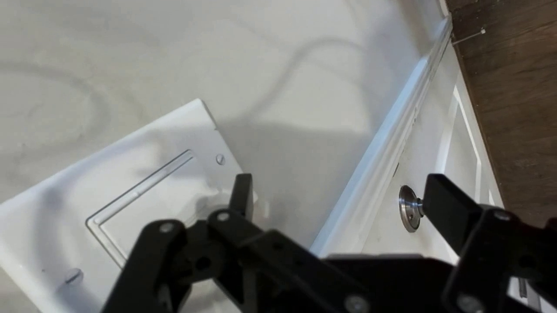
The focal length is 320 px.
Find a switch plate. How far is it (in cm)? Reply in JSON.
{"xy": [130, 182], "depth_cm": 15.6}
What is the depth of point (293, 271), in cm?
8.2
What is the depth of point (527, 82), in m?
1.154
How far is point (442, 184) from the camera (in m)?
0.144
